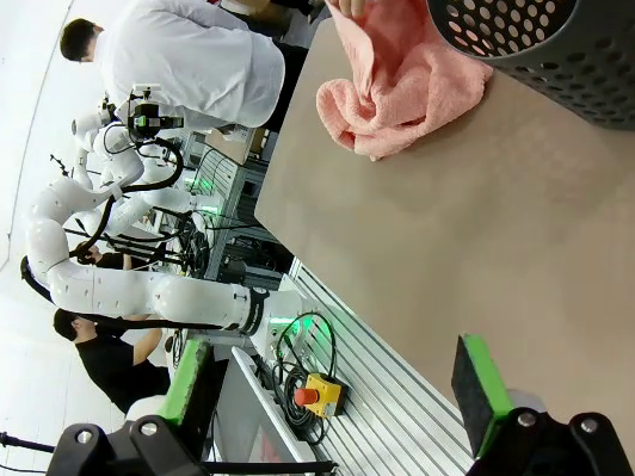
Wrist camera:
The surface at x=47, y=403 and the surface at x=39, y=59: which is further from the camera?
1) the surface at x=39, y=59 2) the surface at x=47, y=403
1) the surface at x=39, y=59
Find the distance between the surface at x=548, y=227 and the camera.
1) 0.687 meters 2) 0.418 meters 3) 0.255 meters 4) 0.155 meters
2) 0.418 meters
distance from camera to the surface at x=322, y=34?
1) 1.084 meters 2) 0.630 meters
1) 1.084 meters
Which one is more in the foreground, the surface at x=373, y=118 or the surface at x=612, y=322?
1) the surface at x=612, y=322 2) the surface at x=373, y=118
1) the surface at x=612, y=322
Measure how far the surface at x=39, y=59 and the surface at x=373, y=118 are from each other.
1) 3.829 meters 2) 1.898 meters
1) 3.829 meters
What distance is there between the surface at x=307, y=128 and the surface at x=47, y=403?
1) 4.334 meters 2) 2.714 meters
2) 2.714 meters
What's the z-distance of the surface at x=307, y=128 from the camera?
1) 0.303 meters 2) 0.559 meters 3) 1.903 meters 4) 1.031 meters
4) 1.031 meters
